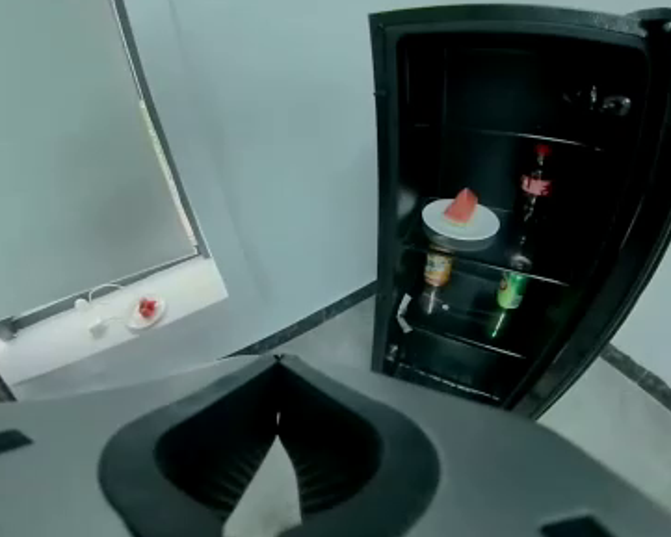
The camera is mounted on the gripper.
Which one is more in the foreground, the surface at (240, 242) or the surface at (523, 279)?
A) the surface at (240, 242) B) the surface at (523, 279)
B
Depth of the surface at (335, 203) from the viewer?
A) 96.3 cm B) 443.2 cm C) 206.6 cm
A
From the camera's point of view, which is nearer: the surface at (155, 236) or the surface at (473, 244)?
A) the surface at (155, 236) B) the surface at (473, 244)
B
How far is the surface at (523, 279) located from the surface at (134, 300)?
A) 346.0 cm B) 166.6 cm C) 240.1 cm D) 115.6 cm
D
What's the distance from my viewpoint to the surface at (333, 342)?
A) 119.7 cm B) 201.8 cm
A
